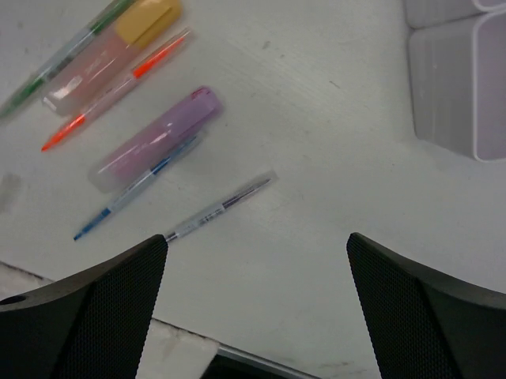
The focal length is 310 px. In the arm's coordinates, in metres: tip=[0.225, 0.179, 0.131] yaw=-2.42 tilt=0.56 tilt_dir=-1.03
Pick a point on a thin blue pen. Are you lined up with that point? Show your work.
Thin blue pen: at (134, 189)
Going straight down, the gripper lands at: (241, 168)
Offset right in the image ≈ -0.088 m
Offset up in the image ≈ -0.014 m
Image right, in the arm's axes = (cos(yaw), sin(yaw)) = (cos(-2.42), sin(-2.42)) = (-0.751, -0.661)
Image up, in the arm's axes = (-sin(yaw), cos(yaw)) = (0.661, -0.751)
Move = offset right * image right + offset up * image up = -0.088 * (-0.751, -0.661) + (-0.014) * (0.661, -0.751) = (0.057, 0.069) m
Target = tip + move = (0.225, 0.179) + (0.057, 0.069) = (0.282, 0.248) m
Distance to move = sqrt(0.057^2 + 0.069^2) = 0.089 m
Lined up (within 0.02 m)? 0.089 >= 0.02, so no
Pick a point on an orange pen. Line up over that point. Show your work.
Orange pen: at (118, 87)
Going straight down, the gripper lands at: (241, 168)
Offset right in the image ≈ -0.089 m
Offset up in the image ≈ 0.067 m
Image right, in the arm's axes = (cos(yaw), sin(yaw)) = (cos(-2.42), sin(-2.42)) = (-0.751, -0.661)
Image up, in the arm's axes = (-sin(yaw), cos(yaw)) = (0.661, -0.751)
Move = offset right * image right + offset up * image up = -0.089 * (-0.751, -0.661) + 0.067 * (0.661, -0.751) = (0.111, 0.009) m
Target = tip + move = (0.225, 0.179) + (0.111, 0.009) = (0.336, 0.188) m
Distance to move = sqrt(0.111^2 + 0.009^2) = 0.111 m
Lined up to begin with (within 0.02 m)? 0.111 >= 0.02, so no
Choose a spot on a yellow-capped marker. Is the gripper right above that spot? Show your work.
Yellow-capped marker: at (111, 49)
Going straight down, the gripper lands at: (241, 168)
Offset right in the image ≈ -0.089 m
Offset up in the image ≈ 0.091 m
Image right, in the arm's axes = (cos(yaw), sin(yaw)) = (cos(-2.42), sin(-2.42)) = (-0.751, -0.661)
Image up, in the arm's axes = (-sin(yaw), cos(yaw)) = (0.661, -0.751)
Move = offset right * image right + offset up * image up = -0.089 * (-0.751, -0.661) + 0.091 * (0.661, -0.751) = (0.127, -0.010) m
Target = tip + move = (0.225, 0.179) + (0.127, -0.010) = (0.352, 0.169) m
Distance to move = sqrt(0.127^2 + (-0.010)^2) = 0.127 m
Lined up (within 0.02 m)? 0.127 >= 0.02, so no
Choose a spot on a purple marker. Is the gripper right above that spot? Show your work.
Purple marker: at (154, 140)
Going straight down, the gripper lands at: (241, 168)
Offset right in the image ≈ -0.066 m
Offset up in the image ≈ 0.028 m
Image right, in the arm's axes = (cos(yaw), sin(yaw)) = (cos(-2.42), sin(-2.42)) = (-0.751, -0.661)
Image up, in the arm's axes = (-sin(yaw), cos(yaw)) = (0.661, -0.751)
Move = offset right * image right + offset up * image up = -0.066 * (-0.751, -0.661) + 0.028 * (0.661, -0.751) = (0.068, 0.023) m
Target = tip + move = (0.225, 0.179) + (0.068, 0.023) = (0.293, 0.202) m
Distance to move = sqrt(0.068^2 + 0.023^2) = 0.072 m
Lined up (within 0.02 m)? 0.072 >= 0.02, so no
